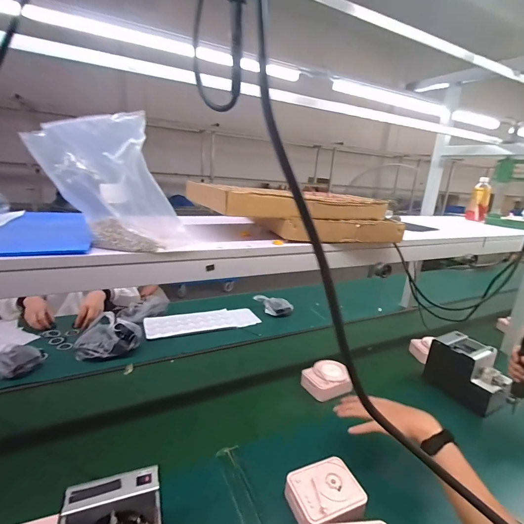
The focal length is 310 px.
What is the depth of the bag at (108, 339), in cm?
101.3
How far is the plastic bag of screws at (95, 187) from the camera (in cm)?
48.3
